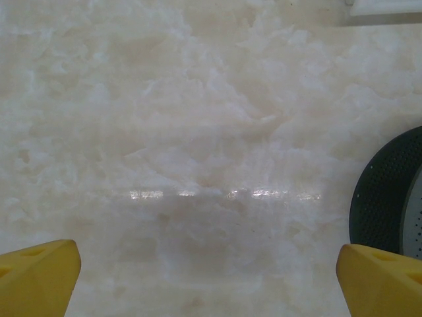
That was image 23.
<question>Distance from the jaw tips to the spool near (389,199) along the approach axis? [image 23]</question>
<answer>~0.118 metres.</answer>
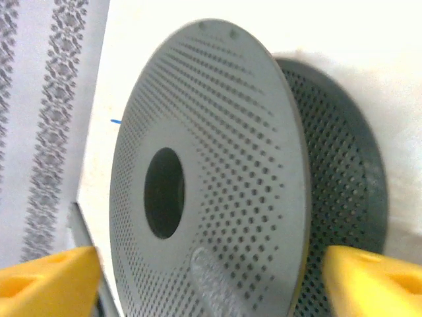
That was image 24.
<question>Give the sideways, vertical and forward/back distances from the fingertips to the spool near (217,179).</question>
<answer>Right 0.002 metres, up 0.017 metres and forward 0.028 metres.</answer>
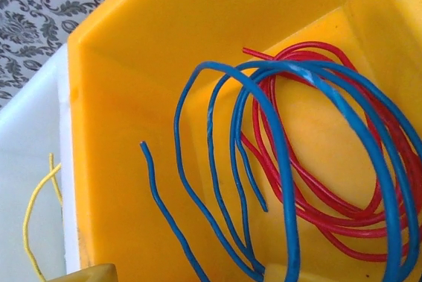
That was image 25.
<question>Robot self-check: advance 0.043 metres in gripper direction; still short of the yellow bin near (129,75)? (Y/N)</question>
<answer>Y.</answer>
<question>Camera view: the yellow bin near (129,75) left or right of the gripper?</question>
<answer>Left.</answer>
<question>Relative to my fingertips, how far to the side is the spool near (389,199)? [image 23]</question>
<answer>Right 0.157 metres.</answer>
